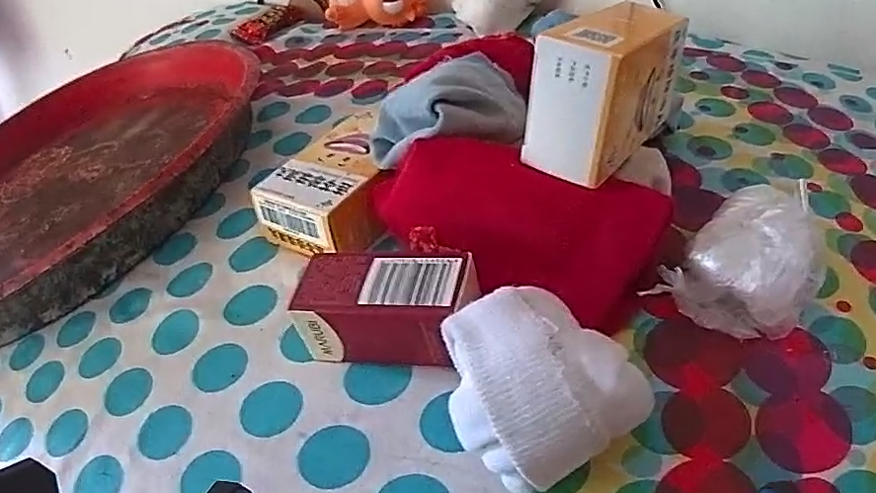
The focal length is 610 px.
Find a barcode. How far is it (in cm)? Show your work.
Location: (417, 284)
Edge pixels: (364, 283), (457, 283)
Size in the image = 457 - 364 = 93 px
True size ≈ 3.2 cm
Distance from the camera = focal length · true size / size in the image = 610 · 3.2 / 93 = 21.0 cm
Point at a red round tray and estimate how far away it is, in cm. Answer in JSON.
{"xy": [104, 168], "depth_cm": 35.6}
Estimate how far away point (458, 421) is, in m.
0.17
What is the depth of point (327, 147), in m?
0.27
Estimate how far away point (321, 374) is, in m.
0.21
